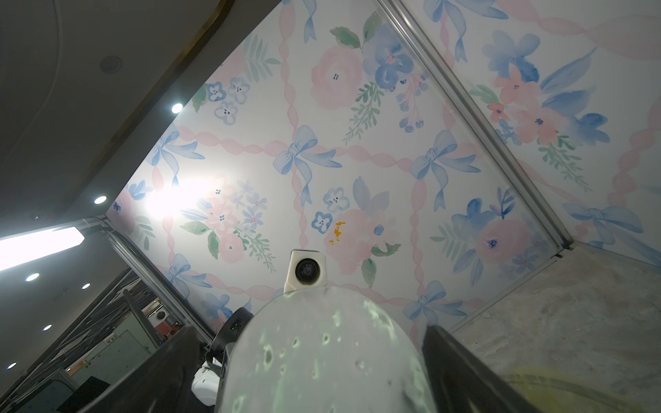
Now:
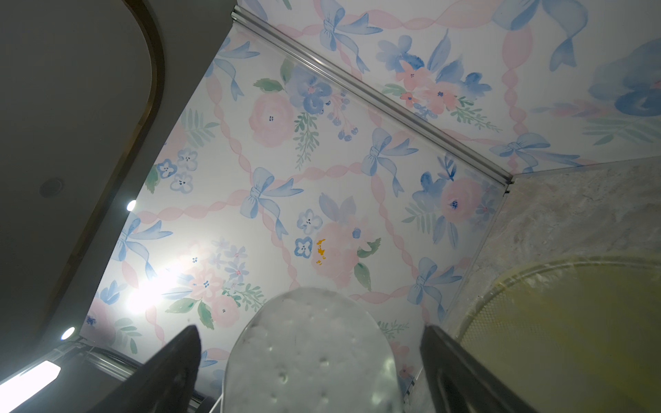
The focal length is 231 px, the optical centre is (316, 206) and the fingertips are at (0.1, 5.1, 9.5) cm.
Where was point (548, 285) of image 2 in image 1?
[575, 407]
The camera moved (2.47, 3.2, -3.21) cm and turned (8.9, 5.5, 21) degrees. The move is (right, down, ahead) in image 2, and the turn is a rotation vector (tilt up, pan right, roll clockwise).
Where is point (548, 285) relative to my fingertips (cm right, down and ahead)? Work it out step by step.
In image 1: (575, 407)
Lens distortion: small, but non-square pixels can throw off triangulation
Depth ≈ 23.0 cm
Right of the camera ≈ 23.2 cm
Down from the camera ≈ 7.3 cm
From the fingertips = (right, down, depth) - fingertips = (23.2, 7.3, 23.0) - (0.1, 5.1, 9.5) = (23.1, 2.2, 13.5) cm
Between the fingers? no
